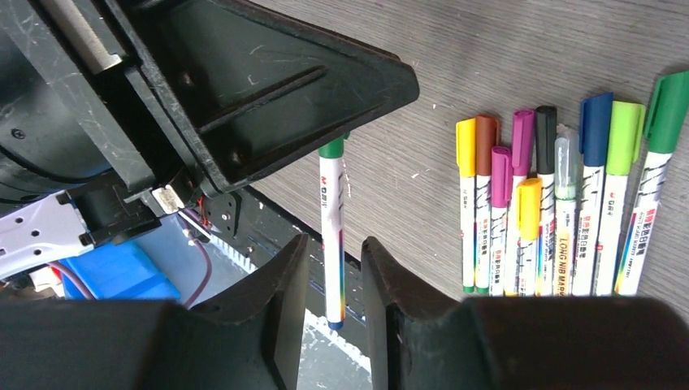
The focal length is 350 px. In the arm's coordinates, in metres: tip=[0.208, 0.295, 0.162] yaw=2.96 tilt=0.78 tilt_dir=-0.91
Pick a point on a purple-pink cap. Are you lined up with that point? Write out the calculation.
Purple-pink cap: pixel (500, 154)
Spot straight below the gripper: (455, 162)
Error right in the image ≈ 0.034 m
Error up in the image ≈ 0.014 m
Image right, in the arm's axes = (cos(yaw), sin(yaw)) = (cos(2.96), sin(2.96)) = (-0.984, 0.181)
Image up, in the arm's axes = (-sin(yaw), cos(yaw)) = (-0.181, -0.984)
Move = error right · image right + error up · image up = 0.034 · (-0.984, 0.181) + 0.014 · (-0.181, -0.984) = (-0.036, -0.008) m
Goal = tip + move = (0.208, 0.295) + (-0.036, -0.008) = (0.172, 0.287) m
Distance to move = √((-0.036)² + (-0.008)²) = 0.037 m
Lined up (within 0.02 m)? 0.037 ≥ 0.02, so no
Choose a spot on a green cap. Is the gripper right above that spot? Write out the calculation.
Green cap: pixel (627, 111)
Spot straight below the gripper: (455, 162)
Error right in the image ≈ 0.092 m
Error up in the image ≈ 0.047 m
Image right, in the arm's axes = (cos(yaw), sin(yaw)) = (cos(2.96), sin(2.96)) = (-0.984, 0.181)
Image up, in the arm's axes = (-sin(yaw), cos(yaw)) = (-0.181, -0.984)
Move = error right · image right + error up · image up = 0.092 · (-0.984, 0.181) + 0.047 · (-0.181, -0.984) = (-0.099, -0.030) m
Goal = tip + move = (0.208, 0.295) + (-0.099, -0.030) = (0.109, 0.265) m
Distance to move = √((-0.099)² + (-0.030)²) = 0.103 m
Lined up (within 0.02 m)? 0.103 ≥ 0.02, so no
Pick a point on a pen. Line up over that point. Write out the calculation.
Pen: pixel (668, 107)
Spot straight below the gripper: (455, 162)
Error right in the image ≈ 0.108 m
Error up in the image ≈ 0.050 m
Image right, in the arm's axes = (cos(yaw), sin(yaw)) = (cos(2.96), sin(2.96)) = (-0.984, 0.181)
Image up, in the arm's axes = (-sin(yaw), cos(yaw)) = (-0.181, -0.984)
Move = error right · image right + error up · image up = 0.108 · (-0.984, 0.181) + 0.050 · (-0.181, -0.984) = (-0.115, -0.030) m
Goal = tip + move = (0.208, 0.295) + (-0.115, -0.030) = (0.093, 0.265) m
Distance to move = √((-0.115)² + (-0.030)²) = 0.119 m
Lined up before the move (within 0.02 m)? 0.119 ≥ 0.02, so no
